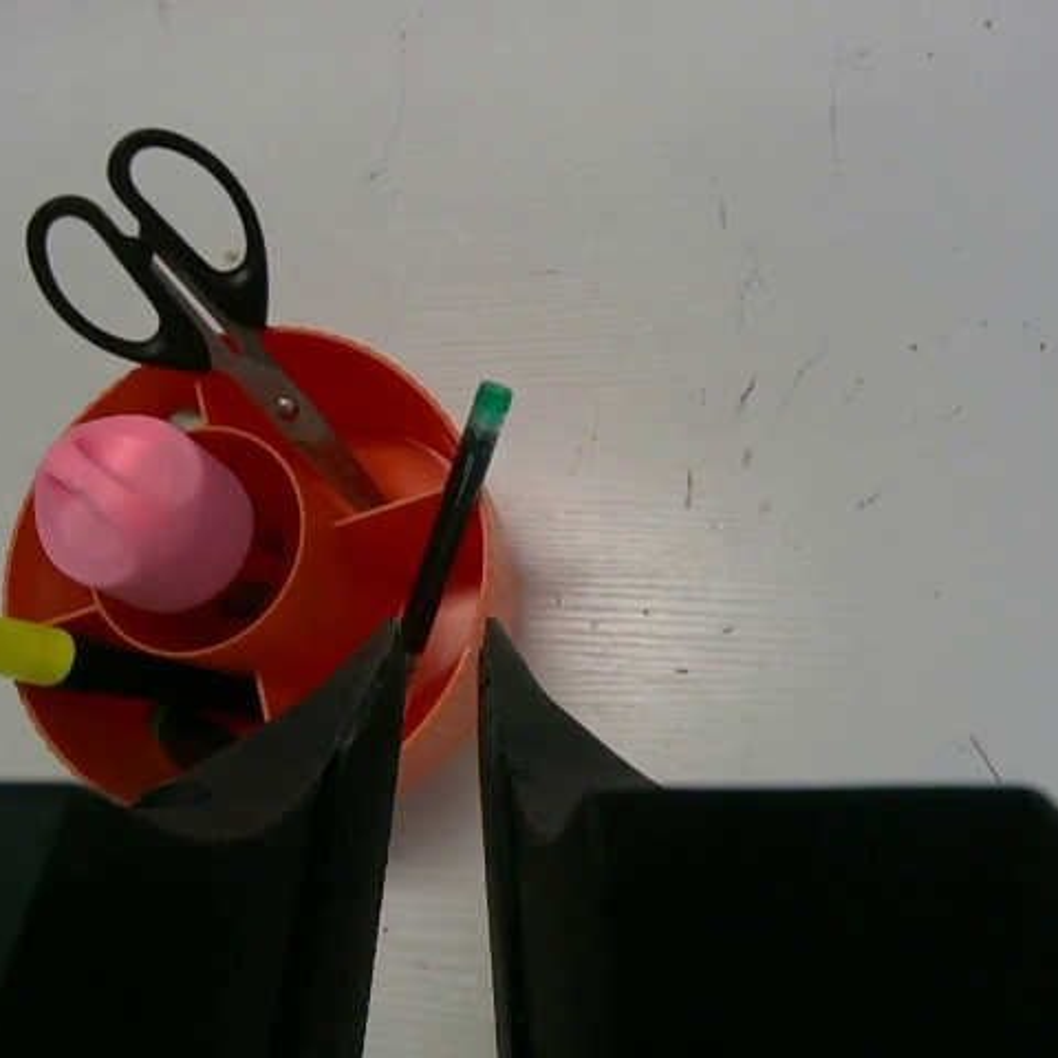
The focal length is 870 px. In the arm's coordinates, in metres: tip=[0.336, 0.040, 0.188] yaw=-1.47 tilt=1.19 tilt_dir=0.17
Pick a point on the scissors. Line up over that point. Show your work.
Scissors: at (184, 342)
Going straight down, the gripper lands at: (544, 728)
Offset right in the image ≈ -0.095 m
Offset up in the image ≈ 0.104 m
Image right, in the arm's axes = (cos(yaw), sin(yaw)) = (cos(-1.47), sin(-1.47)) = (0.101, -0.995)
Image up, in the arm's axes = (-sin(yaw), cos(yaw)) = (0.995, 0.101)
Move = offset right × image right + offset up × image up = -0.095 × (0.101, -0.995) + 0.104 × (0.995, 0.101) = (0.094, 0.105) m
Target = tip + move = (0.336, 0.040) + (0.094, 0.105) = (0.430, 0.145) m
Length of the move = √(0.094² + 0.105²) = 0.141 m
Already lined up (within 0.02 m)? 0.141 ≥ 0.02, so no
